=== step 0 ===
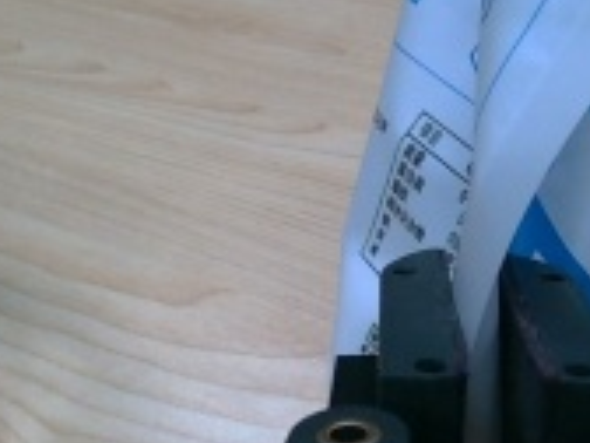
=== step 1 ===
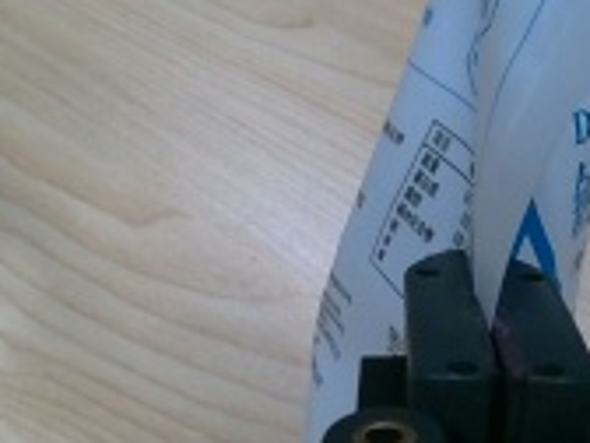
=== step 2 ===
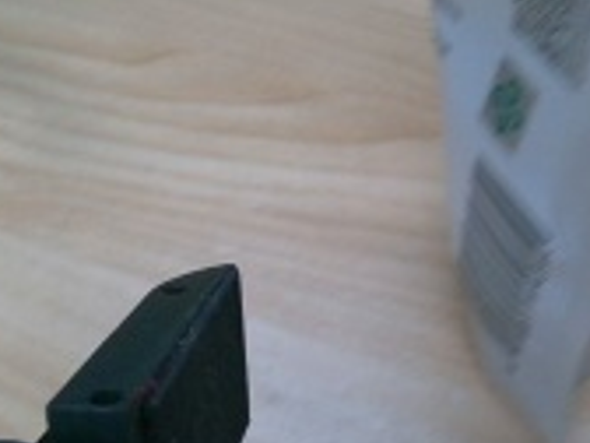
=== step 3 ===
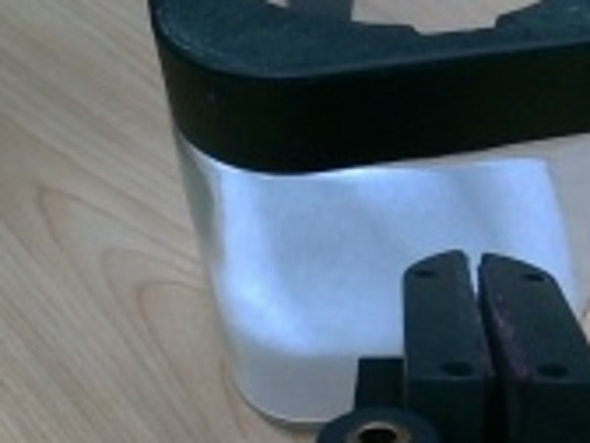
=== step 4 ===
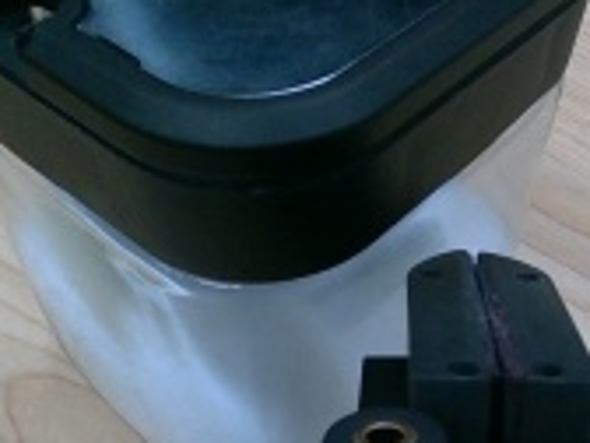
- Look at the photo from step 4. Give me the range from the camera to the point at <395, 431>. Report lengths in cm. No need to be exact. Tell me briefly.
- Depth: 7 cm.
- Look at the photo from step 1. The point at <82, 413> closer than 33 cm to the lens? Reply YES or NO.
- YES
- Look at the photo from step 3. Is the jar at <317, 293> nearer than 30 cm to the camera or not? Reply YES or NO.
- YES
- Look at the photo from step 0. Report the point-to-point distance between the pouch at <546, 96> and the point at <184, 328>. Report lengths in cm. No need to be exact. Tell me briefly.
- Best guess: 17 cm.
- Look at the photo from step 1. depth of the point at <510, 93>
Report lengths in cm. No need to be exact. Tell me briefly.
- Somewhere near 9 cm.
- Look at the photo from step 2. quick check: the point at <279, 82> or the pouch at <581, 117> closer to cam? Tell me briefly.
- Looks like the pouch at <581, 117>.
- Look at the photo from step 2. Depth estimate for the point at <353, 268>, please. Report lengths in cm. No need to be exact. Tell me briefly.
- It's roughly 18 cm from the lens.
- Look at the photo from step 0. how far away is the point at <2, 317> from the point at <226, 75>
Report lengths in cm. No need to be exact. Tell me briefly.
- Roughly 15 cm.
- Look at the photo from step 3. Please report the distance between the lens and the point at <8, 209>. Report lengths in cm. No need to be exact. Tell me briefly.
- It's about 20 cm away.
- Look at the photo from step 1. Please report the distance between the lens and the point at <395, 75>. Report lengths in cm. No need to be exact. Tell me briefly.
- It's roughly 29 cm from the lens.
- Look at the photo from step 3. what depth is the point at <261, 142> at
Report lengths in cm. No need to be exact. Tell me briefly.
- Somewhere near 10 cm.
